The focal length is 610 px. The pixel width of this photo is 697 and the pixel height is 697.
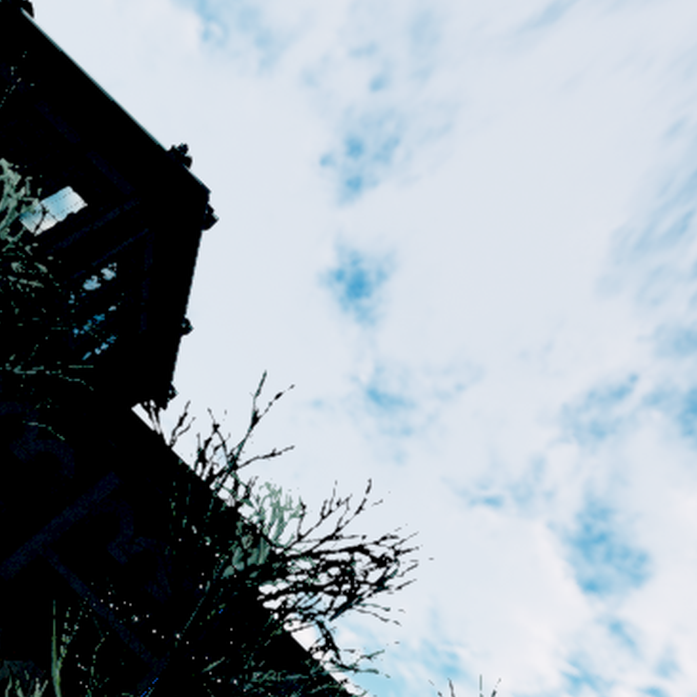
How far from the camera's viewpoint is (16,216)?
8385mm

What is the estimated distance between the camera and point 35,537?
31.4 feet

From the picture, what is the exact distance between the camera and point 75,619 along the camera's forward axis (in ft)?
30.6

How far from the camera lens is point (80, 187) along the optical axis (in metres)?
12.9

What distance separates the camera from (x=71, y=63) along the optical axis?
13.4m
